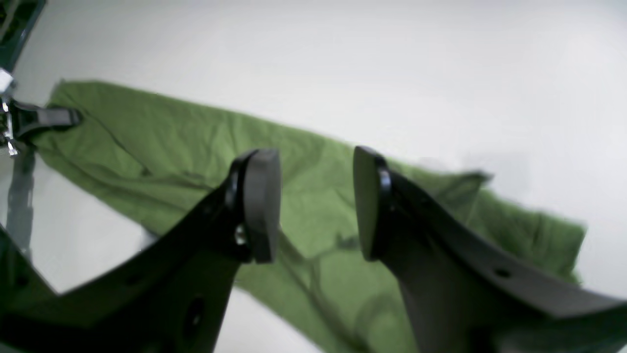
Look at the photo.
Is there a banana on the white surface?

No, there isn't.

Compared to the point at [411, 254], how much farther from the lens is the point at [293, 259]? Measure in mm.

175 millimeters.

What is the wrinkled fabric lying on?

It is lying on a plain white surface.

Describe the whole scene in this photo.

A crumpled green cloth is spread diagonally across a white surface. Two black gripper fingers reach in from the bottom of the view, and part of another dark, metallic gripper-like device is at the left edge, touching the cloth's far end.

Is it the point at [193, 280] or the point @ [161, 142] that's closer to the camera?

The point at [193, 280].

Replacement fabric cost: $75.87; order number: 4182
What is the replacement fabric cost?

$75.87

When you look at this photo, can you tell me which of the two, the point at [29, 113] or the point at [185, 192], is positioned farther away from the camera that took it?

The point at [29, 113].

